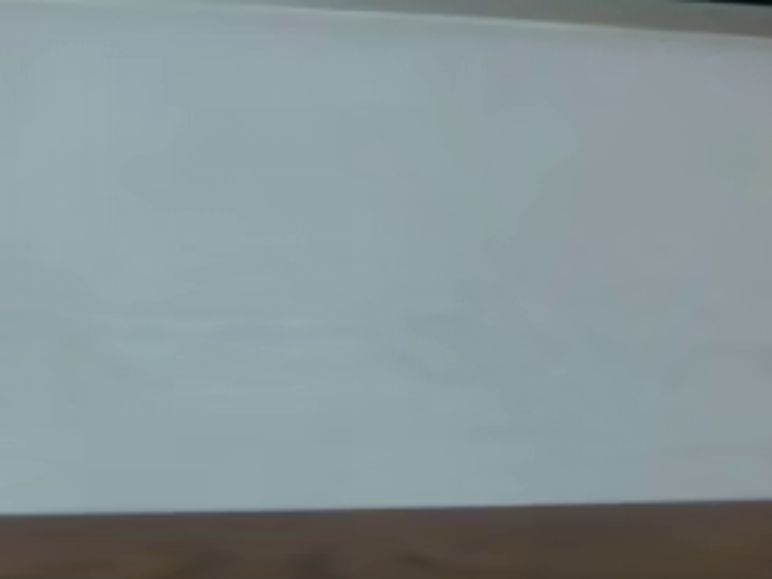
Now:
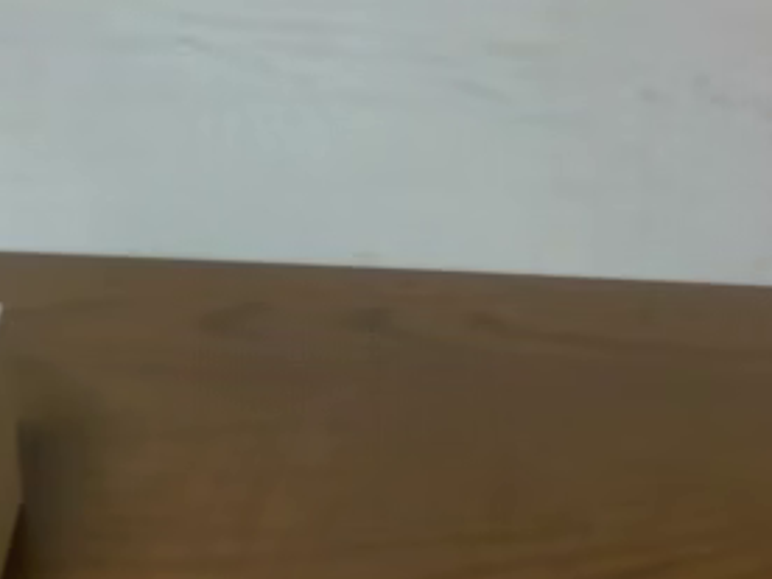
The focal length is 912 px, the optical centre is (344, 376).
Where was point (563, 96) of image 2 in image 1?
[472, 355]
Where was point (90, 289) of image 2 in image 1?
[55, 552]
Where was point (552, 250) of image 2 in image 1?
[476, 484]
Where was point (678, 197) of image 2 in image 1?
[583, 431]
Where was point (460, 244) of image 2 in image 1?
[392, 484]
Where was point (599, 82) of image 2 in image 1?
[503, 341]
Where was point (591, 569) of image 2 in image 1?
out of view
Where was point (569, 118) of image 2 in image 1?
[479, 373]
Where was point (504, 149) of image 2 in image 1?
[425, 401]
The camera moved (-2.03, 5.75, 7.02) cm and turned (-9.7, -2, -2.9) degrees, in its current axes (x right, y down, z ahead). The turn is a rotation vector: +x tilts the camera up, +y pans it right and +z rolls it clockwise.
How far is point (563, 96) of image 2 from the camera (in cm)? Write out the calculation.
Match in image 1: (472, 355)
Lens distortion: small
Corrected for the turn = (472, 355) rotated by (9.7, 2, 2.9) degrees = (512, 205)
Shift in y = 205 - 96 = 109 px
Pixels from centre = 205 - 376 = -171 px
Depth = (focal length × move down - pixels from centre × move ahead) / shift = (912 × 5.75 - (-171) × 7.02) / 109 = (5244 - (-1200.42)) / 109 = 6444.42 / 109 = 59.1 cm
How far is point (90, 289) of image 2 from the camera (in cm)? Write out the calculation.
Match in image 1: (55, 552)
Lens distortion: small
Corrected for the turn = (55, 552) rotated by (9.7, 2, 2.9) degrees = (90, 381)
Shift in y = 381 - 289 = 92 px
Pixels from centre = 381 - 376 = 5 px
Depth = (focal length × move down - pixels from centre × move ahead) / shift = (912 × 5.75 - 5 × 7.02) / 92 = (5244 - 35.1) / 92 = 5208.9 / 92 = 56.6 cm
